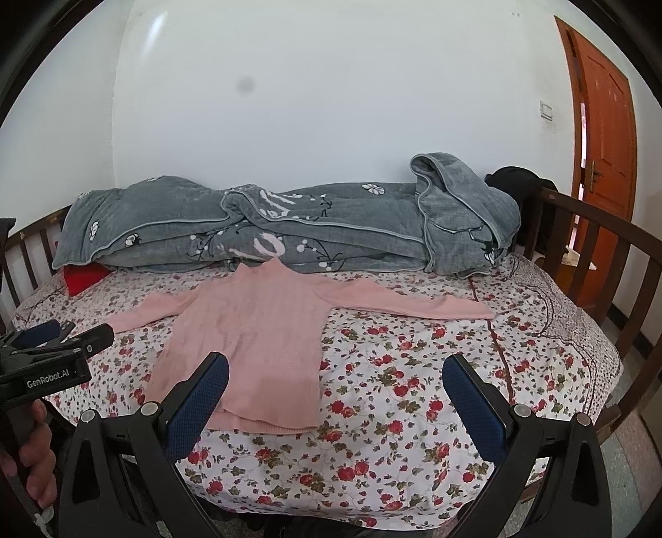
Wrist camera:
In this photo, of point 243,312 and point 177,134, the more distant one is point 177,134.
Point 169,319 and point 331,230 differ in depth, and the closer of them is point 169,319.
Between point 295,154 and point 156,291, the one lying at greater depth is point 295,154.
